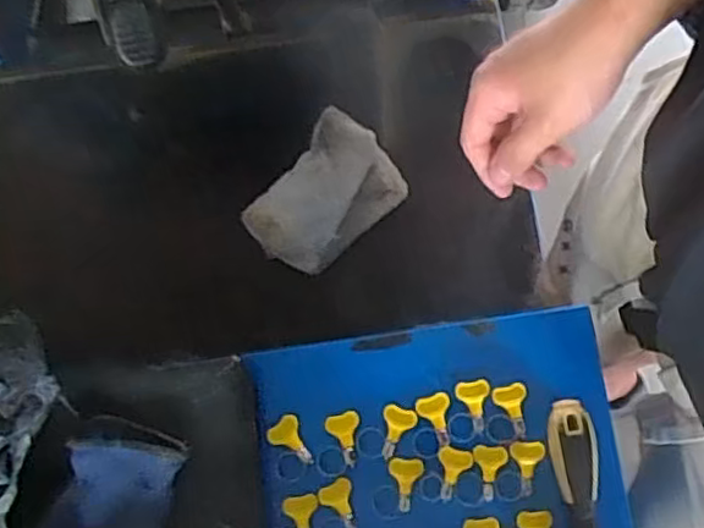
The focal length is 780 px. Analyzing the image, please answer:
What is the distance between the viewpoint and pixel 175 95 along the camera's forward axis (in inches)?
39.85

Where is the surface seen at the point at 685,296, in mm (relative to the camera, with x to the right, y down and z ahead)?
(172, 17, 391)

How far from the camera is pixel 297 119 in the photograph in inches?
39.49

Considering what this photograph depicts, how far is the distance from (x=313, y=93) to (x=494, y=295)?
34.8 centimetres

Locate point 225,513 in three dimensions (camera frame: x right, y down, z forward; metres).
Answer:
(-0.085, 0.169, 0.533)

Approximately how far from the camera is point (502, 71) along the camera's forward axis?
45.0 centimetres

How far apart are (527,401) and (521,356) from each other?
33 millimetres

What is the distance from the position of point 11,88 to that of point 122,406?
2.032 ft

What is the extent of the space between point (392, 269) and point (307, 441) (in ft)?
1.43

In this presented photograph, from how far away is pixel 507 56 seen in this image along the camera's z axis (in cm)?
44.9

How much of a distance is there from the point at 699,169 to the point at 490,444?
0.889 feet

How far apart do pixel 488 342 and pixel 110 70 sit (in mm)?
677

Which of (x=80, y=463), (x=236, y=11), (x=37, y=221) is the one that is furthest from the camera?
(x=236, y=11)

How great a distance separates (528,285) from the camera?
0.93 meters

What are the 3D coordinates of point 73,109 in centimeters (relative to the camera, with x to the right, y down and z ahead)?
(-34.7, -19.4, 100.8)

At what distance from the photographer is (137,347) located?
0.96 meters

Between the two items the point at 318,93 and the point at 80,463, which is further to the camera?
the point at 318,93

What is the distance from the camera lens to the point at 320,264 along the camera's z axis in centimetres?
91.8

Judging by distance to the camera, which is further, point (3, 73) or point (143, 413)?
point (3, 73)

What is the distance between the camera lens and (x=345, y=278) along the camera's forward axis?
986mm

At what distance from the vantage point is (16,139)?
3.254 ft

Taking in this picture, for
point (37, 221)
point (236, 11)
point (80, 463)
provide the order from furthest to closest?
point (236, 11), point (37, 221), point (80, 463)

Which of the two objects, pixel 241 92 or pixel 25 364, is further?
pixel 241 92
